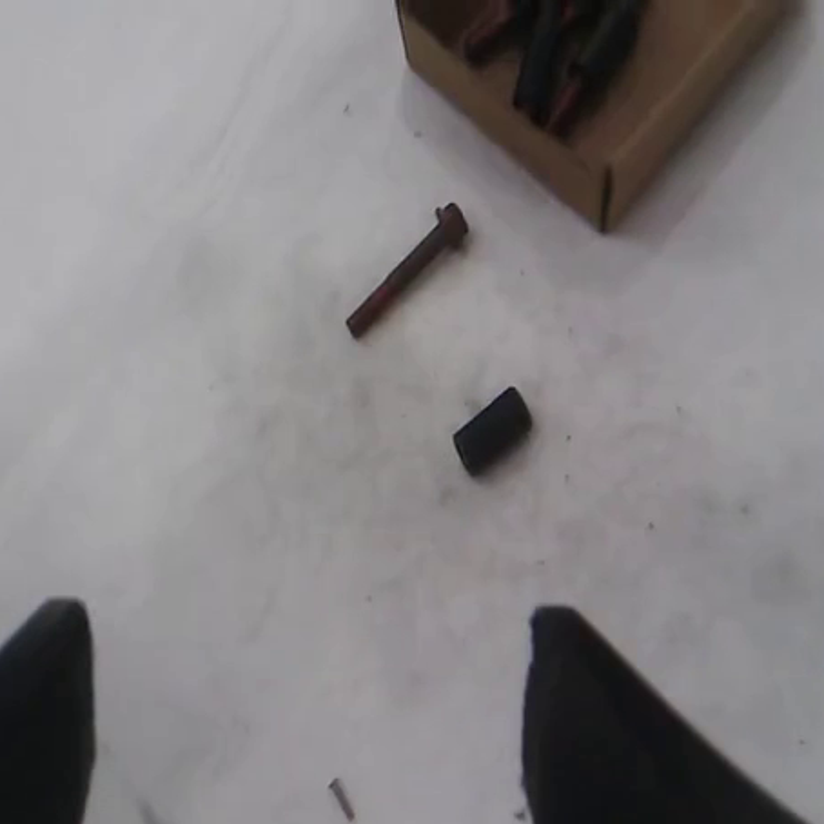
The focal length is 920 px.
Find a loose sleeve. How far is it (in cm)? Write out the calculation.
Position in the image: (490, 431)
Edges: (462, 461), (526, 405)
Size in the image = sqrt((526 - 462)^2 + (461 - 405)^2) = 85 px
Actual size ≈ 3.3 cm
Depth = focal length * actual size / size in the image = 920 * 3.3 / 85 = 35.7 cm
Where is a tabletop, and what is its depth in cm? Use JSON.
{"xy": [9, 273], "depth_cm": 46.0}
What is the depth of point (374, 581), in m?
0.357
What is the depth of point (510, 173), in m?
0.393
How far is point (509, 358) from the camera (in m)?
0.369
